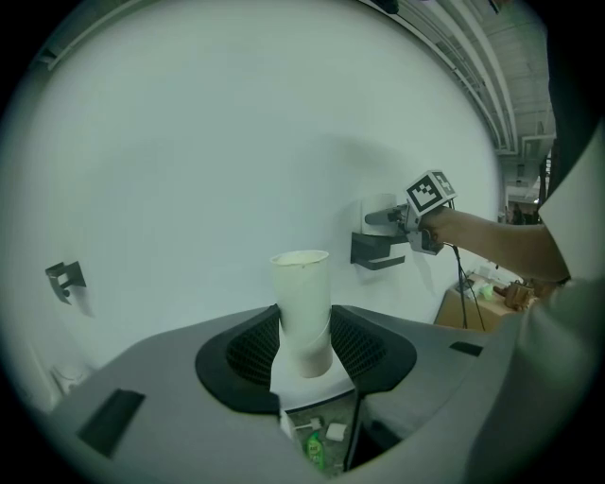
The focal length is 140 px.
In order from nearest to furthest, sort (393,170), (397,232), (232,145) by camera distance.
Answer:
(232,145)
(397,232)
(393,170)

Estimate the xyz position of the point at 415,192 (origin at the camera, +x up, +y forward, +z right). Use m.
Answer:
(0.091, 0.221, 0.210)

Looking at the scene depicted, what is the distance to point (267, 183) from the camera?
1.018 ft

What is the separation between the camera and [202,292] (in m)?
0.312

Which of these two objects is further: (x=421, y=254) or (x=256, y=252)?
(x=421, y=254)

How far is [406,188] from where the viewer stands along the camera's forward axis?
23.5cm

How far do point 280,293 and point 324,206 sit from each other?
0.302 m

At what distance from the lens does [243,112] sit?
258 mm

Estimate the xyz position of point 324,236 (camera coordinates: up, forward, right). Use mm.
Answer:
(10, 376, 56)

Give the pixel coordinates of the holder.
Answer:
(377, 250)

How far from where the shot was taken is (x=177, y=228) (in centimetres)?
26.9

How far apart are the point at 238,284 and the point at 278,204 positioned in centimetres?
22.2

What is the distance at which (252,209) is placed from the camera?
31.3cm

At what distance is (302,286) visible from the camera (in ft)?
0.288

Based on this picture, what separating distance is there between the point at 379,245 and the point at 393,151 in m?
0.342

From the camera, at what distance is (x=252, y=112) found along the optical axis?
0.866 ft

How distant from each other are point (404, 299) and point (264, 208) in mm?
684

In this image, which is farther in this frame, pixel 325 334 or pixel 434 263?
pixel 434 263
